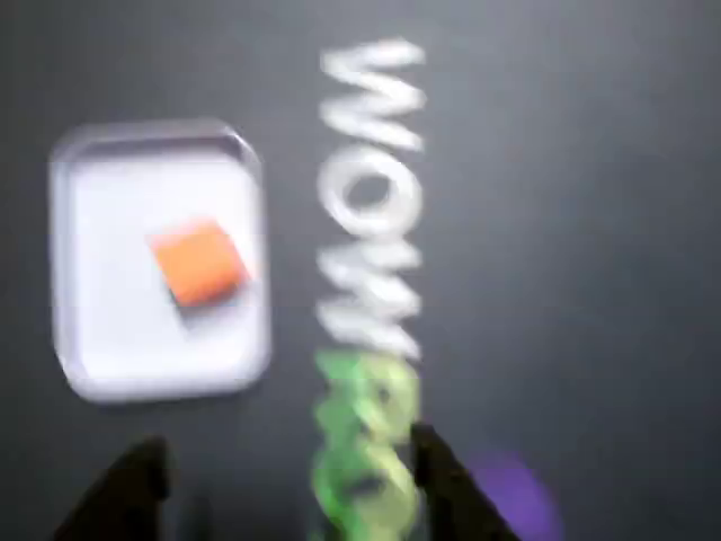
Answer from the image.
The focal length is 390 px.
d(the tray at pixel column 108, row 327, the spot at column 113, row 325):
0.3 cm
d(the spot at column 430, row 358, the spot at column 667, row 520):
17.9 cm
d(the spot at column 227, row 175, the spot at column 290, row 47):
8.5 cm
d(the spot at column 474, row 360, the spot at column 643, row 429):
11.3 cm
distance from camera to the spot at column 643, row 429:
23.4 cm
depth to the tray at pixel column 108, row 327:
21.8 cm
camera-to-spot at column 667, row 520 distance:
23.4 cm
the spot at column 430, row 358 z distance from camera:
22.5 cm
